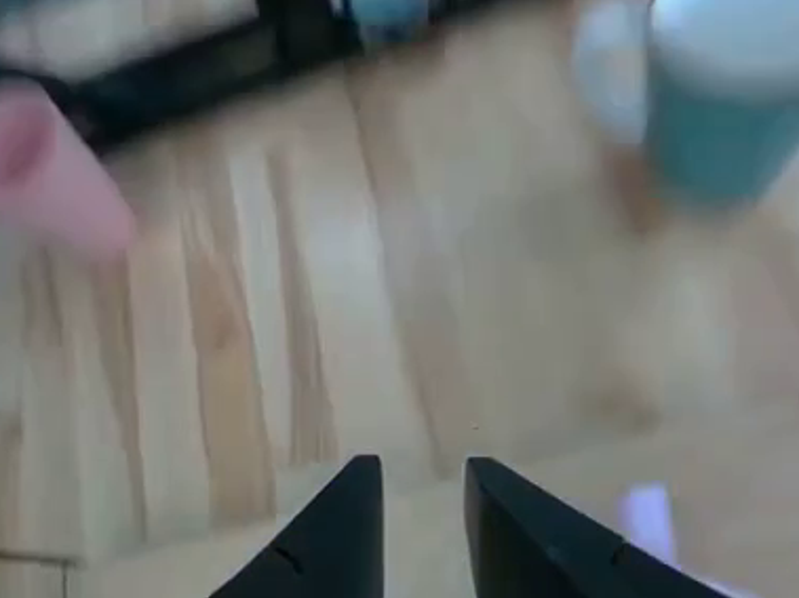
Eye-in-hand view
For alignment with the handle at (610,34), the direction of travel is right.
For a straight-on approach to the pink cup at (20,167), shift the end effector 24.0 cm left and 2.3 cm up.
To point straight at the handle at (610,34), the robot's hand shifts in its camera picture up.
